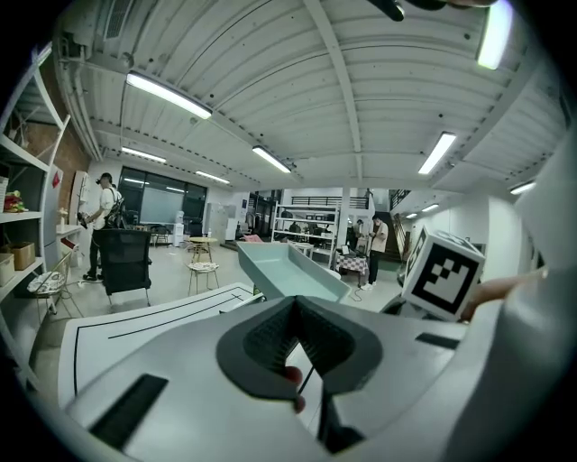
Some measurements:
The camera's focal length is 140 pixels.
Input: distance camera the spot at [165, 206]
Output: Around 388.5 cm
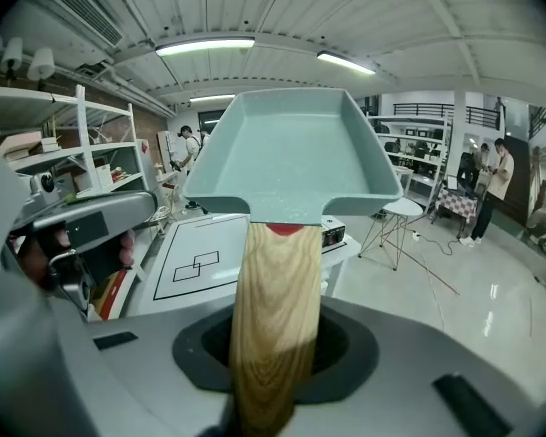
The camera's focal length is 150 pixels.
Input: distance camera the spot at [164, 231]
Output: Around 227.8 cm
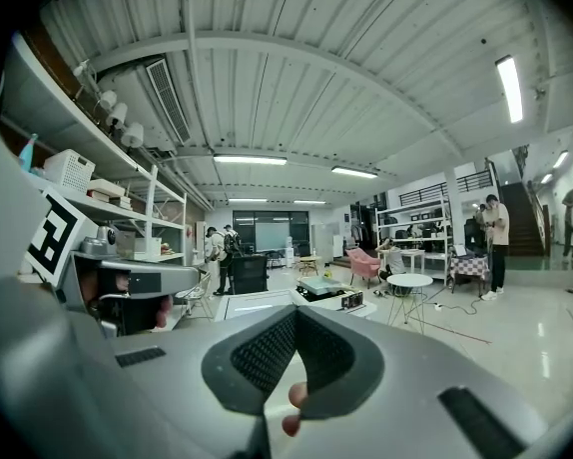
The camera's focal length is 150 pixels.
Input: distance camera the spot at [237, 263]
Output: Around 196.9 cm
